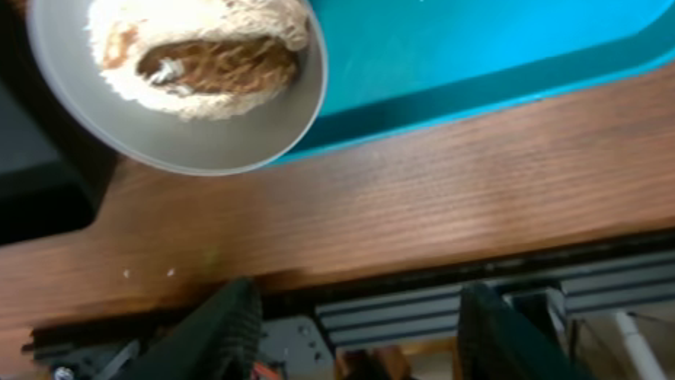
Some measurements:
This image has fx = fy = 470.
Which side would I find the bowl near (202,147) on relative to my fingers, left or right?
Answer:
I'm going with left.
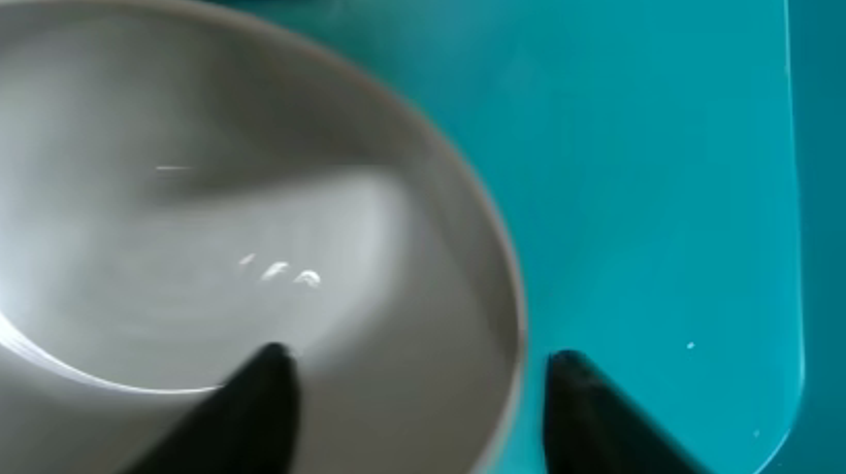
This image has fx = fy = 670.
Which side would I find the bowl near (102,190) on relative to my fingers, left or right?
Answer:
I'm going with left.
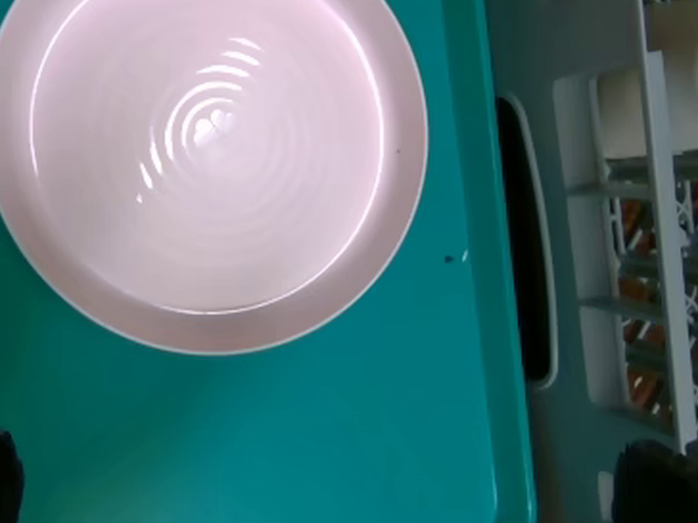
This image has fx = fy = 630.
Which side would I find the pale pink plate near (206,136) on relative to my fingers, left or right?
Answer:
I'm going with left.
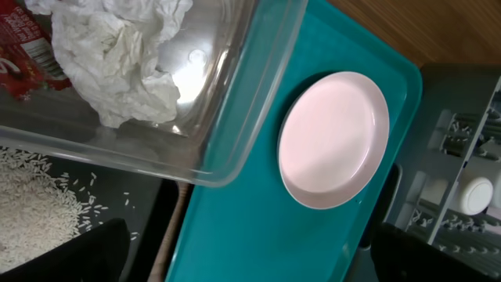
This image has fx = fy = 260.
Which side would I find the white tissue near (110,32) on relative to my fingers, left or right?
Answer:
I'm going with left.
